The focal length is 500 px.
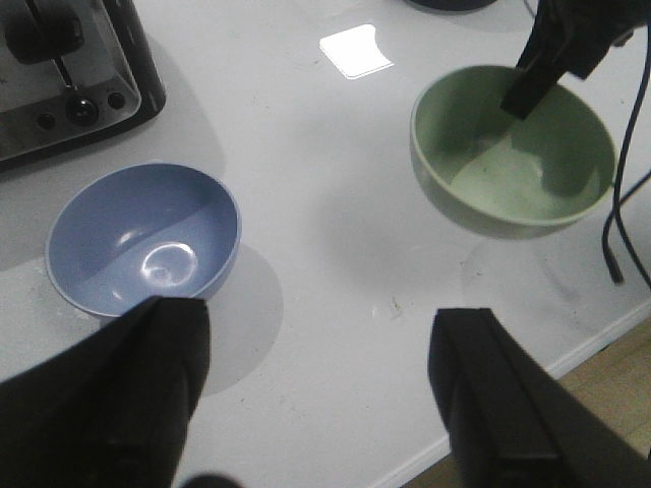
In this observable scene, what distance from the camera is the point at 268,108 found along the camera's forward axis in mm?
523

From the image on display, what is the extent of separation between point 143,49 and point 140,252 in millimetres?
182

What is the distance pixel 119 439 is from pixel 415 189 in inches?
16.00

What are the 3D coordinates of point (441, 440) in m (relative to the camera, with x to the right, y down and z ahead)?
(0.077, 0.147, 0.336)

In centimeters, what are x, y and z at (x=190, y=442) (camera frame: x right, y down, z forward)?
(-8.9, 14.5, 33.0)

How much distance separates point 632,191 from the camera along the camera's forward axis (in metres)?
0.459

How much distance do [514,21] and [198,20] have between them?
0.387 meters

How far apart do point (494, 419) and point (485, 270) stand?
1.138 feet

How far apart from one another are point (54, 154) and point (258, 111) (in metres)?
0.195

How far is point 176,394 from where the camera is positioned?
0.087 meters

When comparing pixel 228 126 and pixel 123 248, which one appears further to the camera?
pixel 228 126

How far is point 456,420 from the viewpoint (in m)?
0.094

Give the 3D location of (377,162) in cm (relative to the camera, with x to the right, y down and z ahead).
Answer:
(5.0, -5.7, 47.9)

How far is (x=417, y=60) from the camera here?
1.876 feet

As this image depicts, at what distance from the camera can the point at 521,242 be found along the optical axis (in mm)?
426

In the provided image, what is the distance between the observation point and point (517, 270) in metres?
0.410

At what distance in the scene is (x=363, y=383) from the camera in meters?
0.355

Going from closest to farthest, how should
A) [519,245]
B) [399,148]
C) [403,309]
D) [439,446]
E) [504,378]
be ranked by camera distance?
[504,378] → [439,446] → [403,309] → [519,245] → [399,148]

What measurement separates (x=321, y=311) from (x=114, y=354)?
1.006 feet

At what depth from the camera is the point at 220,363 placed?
14.28 inches

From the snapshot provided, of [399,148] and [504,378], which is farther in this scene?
[399,148]

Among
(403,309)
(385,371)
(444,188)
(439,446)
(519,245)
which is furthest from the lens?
(519,245)

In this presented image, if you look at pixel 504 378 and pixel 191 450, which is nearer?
pixel 504 378
